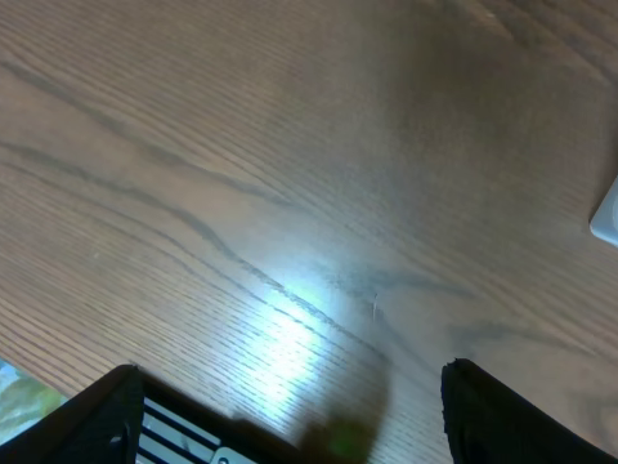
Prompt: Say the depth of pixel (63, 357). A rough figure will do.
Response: ~39 cm.

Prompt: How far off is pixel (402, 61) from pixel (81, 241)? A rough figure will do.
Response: ~31 cm.

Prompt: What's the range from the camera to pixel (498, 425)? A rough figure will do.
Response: ~7 cm.

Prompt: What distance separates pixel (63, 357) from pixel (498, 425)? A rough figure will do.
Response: ~42 cm.

